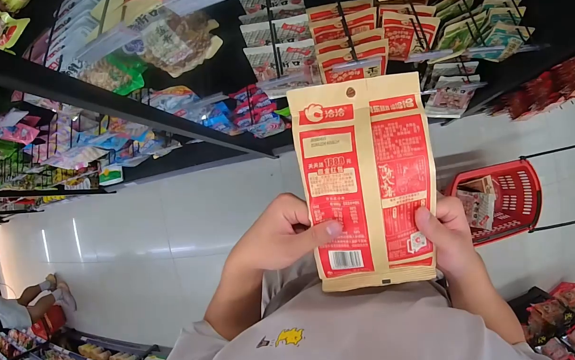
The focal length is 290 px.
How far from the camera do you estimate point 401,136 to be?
261 millimetres

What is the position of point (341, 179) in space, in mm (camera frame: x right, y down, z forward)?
(52, -1, 279)

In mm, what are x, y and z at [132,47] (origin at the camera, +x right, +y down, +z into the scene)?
(-296, -231, 438)

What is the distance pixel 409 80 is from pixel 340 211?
151mm

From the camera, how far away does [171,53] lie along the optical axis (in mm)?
484

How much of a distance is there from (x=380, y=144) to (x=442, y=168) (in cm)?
138.2

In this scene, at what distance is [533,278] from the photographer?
4.588 feet

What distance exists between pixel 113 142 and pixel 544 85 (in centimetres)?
146.1

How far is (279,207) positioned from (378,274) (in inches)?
5.32

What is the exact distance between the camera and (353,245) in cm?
29.4

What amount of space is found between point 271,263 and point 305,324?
7.6cm

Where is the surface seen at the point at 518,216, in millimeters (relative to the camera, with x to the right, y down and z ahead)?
(1115, 197, 1089)

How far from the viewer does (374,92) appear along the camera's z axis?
0.895ft

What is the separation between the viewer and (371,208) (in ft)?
0.904

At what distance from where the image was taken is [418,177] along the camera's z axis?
26.4cm

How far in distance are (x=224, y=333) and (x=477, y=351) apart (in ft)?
1.052

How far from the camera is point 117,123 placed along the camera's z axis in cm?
80.1

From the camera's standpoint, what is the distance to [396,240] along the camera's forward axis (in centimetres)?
28.2
